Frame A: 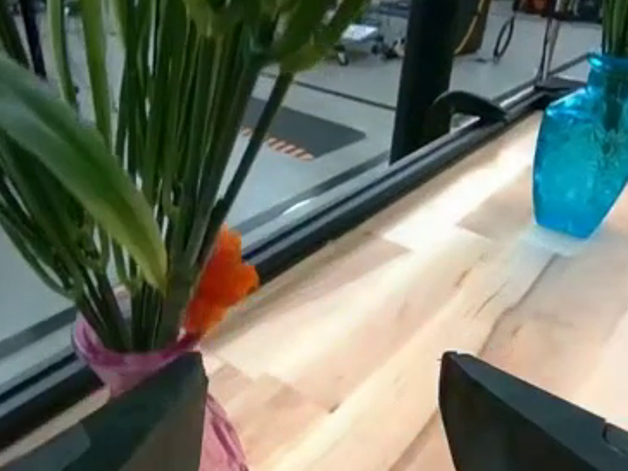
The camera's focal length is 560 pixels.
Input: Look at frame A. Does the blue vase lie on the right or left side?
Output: Right
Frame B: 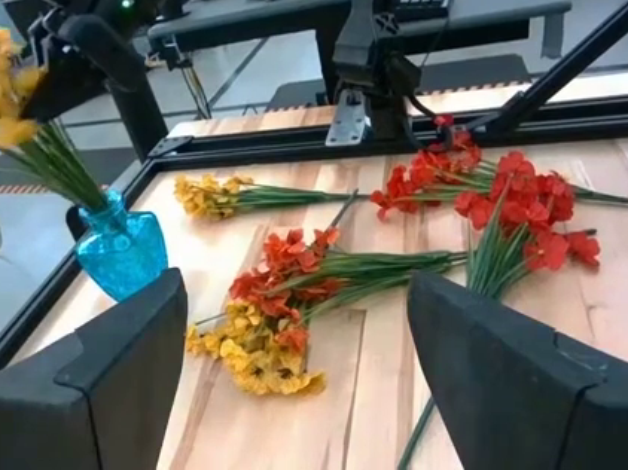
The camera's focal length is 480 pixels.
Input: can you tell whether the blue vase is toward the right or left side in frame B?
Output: Left
